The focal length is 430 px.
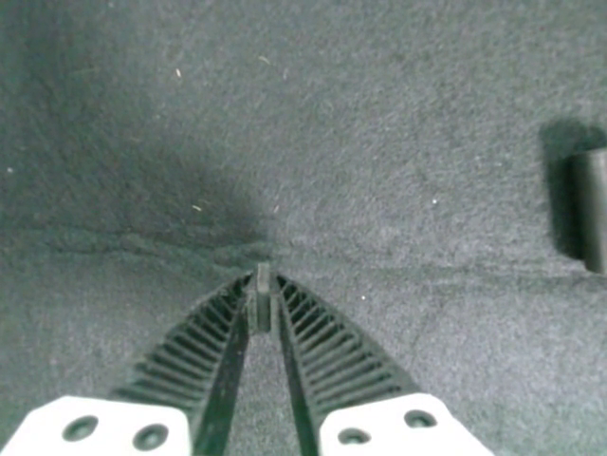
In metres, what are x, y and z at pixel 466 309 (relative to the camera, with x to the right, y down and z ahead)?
(0.051, 0.026, 0.128)

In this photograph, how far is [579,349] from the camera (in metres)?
0.129

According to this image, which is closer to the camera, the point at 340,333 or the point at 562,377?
the point at 340,333

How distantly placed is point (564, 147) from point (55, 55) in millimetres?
147

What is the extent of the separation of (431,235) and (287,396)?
0.066 metres

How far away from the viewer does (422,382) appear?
132 millimetres

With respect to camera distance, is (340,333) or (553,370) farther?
(553,370)

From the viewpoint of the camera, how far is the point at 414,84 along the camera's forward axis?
0.120 metres

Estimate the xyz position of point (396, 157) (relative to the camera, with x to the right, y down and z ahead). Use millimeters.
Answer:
(29, -19, 123)

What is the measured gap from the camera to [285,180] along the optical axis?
0.410 ft

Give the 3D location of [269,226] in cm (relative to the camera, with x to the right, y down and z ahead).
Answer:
(-0.7, 0.1, 12.7)

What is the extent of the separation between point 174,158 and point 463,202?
0.084 metres

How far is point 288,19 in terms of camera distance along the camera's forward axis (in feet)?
0.392

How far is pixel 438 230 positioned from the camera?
0.412 ft

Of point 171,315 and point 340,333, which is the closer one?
point 340,333

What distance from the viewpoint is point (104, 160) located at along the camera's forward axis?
4.76 inches

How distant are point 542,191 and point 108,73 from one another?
0.420 ft

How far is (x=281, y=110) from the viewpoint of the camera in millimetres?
122

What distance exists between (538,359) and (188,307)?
4.20 inches

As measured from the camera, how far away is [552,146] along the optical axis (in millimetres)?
121

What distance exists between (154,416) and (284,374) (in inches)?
2.59
